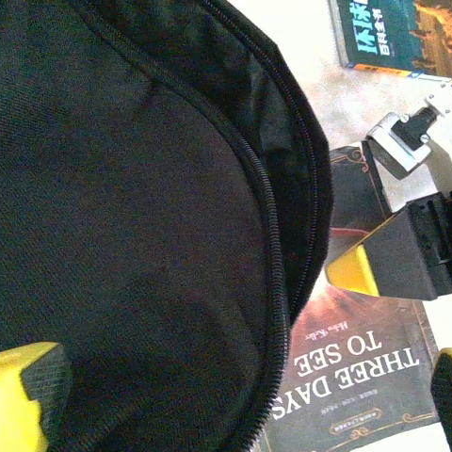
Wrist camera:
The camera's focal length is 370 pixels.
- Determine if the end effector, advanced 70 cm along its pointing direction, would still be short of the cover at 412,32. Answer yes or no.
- No
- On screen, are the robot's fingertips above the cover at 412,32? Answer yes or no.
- No
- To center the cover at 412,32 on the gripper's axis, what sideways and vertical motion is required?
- Right 174 mm, up 89 mm
